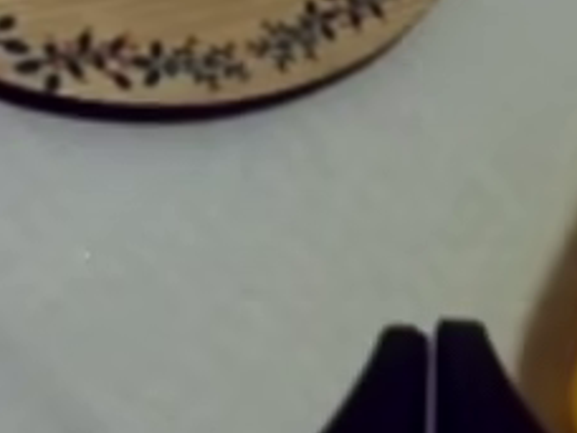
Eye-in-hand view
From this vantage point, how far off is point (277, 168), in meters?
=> 0.326
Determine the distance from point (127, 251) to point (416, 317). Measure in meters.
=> 0.095
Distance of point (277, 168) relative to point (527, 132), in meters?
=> 0.107
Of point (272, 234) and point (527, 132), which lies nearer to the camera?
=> point (272, 234)
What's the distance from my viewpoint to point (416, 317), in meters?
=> 0.318
